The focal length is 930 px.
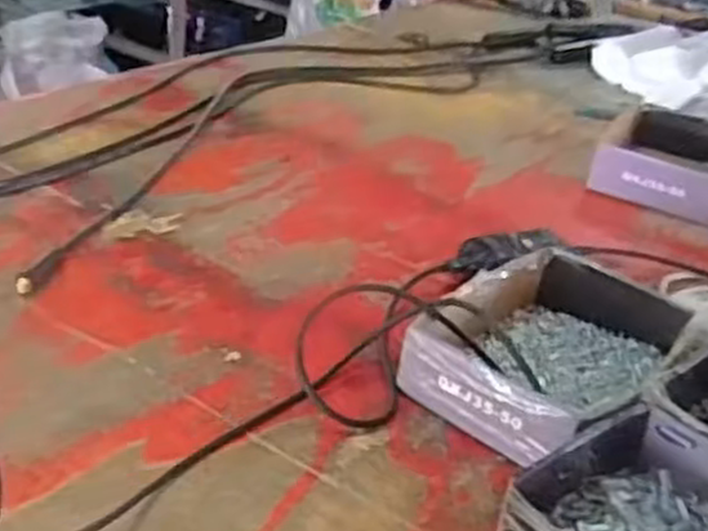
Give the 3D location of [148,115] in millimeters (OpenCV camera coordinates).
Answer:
(-295, -214, 1324)

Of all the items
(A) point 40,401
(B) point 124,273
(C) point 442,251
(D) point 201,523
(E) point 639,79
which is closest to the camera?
(D) point 201,523

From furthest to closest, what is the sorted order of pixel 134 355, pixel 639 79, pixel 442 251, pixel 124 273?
pixel 639 79, pixel 442 251, pixel 124 273, pixel 134 355

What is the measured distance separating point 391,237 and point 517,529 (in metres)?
0.51

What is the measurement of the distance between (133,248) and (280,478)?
37.2 cm

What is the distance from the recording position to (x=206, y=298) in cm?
91.2

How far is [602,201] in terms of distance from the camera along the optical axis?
127.3 centimetres

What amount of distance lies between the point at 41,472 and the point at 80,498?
42 mm

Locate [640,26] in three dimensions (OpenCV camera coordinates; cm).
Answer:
(64.1, -53.6, 213.2)

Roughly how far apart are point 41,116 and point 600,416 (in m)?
0.94

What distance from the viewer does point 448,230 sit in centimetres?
111.6

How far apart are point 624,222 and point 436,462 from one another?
618mm

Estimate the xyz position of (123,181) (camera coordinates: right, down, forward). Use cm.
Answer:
(-28.0, -10.1, 111.0)

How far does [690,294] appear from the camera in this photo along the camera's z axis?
39.62 inches

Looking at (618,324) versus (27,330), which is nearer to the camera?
(27,330)

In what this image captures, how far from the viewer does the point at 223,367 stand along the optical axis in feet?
2.67

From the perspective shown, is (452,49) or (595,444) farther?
(452,49)

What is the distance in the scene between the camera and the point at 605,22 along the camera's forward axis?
212.2 centimetres

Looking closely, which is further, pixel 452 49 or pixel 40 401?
pixel 452 49

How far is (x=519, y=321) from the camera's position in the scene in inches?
36.82

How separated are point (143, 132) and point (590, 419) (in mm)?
779

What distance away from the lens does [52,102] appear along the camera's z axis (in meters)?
1.39

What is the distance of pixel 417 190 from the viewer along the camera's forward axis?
123.5 centimetres
